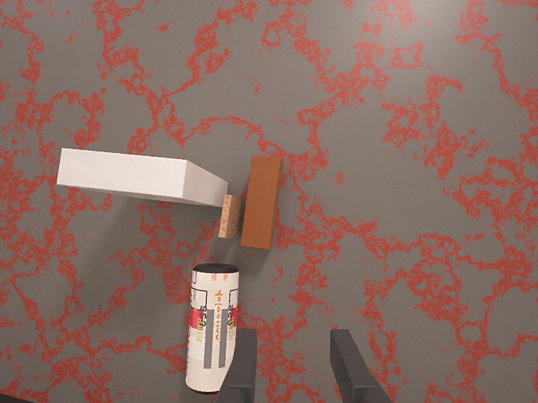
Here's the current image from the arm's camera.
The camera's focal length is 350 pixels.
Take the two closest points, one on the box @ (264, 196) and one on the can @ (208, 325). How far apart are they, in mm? 26
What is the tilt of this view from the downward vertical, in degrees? 7
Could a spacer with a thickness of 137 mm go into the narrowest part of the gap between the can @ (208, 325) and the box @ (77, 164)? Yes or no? no
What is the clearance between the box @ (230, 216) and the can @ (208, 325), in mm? 34
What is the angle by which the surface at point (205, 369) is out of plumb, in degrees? 86
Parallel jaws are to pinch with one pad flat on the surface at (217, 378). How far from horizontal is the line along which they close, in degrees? 57
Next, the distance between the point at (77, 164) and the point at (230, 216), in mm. 156
